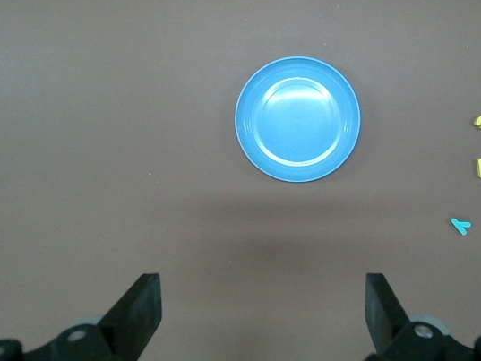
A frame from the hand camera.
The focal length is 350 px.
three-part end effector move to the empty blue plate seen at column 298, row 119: 30mm right / 76mm up / 406mm forward
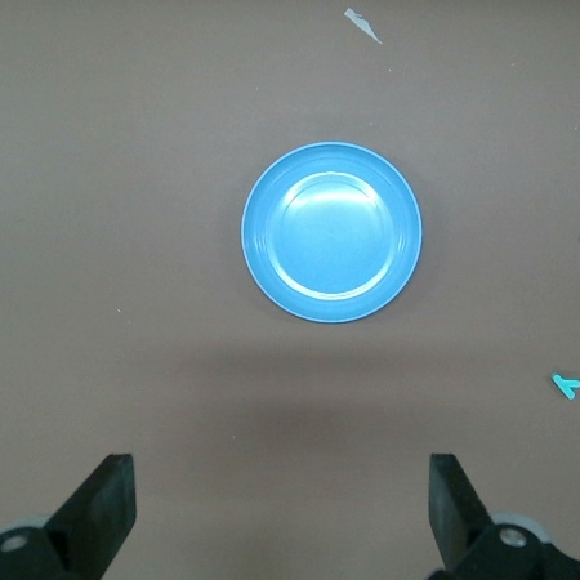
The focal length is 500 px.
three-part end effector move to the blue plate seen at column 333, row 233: 30mm right / 74mm up / 406mm forward
